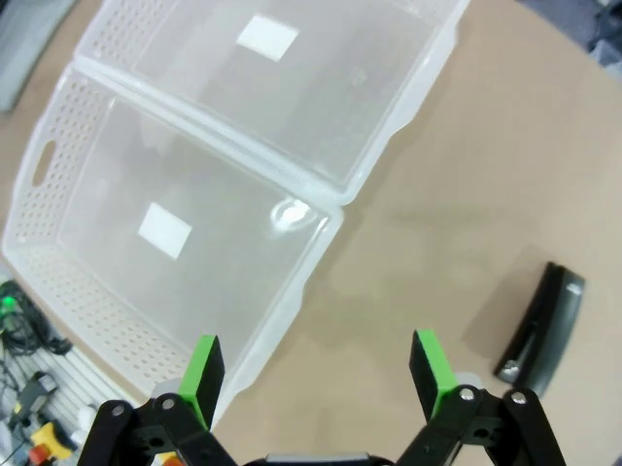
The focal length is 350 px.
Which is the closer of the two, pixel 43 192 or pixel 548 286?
pixel 548 286

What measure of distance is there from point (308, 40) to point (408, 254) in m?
0.210

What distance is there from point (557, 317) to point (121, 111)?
17.70 inches

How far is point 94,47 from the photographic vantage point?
251mm

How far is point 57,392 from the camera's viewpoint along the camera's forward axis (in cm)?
51.8

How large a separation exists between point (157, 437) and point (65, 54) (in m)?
0.459

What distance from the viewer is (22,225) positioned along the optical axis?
0.279 metres

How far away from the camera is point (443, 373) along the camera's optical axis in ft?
0.334

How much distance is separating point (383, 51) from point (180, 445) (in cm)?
31.1

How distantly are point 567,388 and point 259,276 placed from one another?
336mm

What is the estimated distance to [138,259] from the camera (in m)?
0.322

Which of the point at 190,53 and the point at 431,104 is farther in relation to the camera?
the point at 190,53

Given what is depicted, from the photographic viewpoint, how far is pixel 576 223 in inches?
10.44

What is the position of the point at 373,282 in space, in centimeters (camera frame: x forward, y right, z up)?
(29.5, 5.1, -3.7)

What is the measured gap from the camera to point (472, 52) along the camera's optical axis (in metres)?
0.268

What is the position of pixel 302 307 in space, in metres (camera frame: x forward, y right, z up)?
(0.305, -0.009, -0.060)

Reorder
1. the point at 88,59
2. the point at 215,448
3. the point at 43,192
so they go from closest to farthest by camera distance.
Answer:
the point at 215,448
the point at 88,59
the point at 43,192

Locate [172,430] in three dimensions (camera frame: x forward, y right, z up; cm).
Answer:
(8.2, -3.9, -5.3)

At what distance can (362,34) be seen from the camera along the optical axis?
10.95 inches

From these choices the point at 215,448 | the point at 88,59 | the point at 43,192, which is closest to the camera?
the point at 215,448

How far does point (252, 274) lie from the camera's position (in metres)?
0.306

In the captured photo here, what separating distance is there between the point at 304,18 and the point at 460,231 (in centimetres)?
23.8

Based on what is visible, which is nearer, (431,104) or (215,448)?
(215,448)
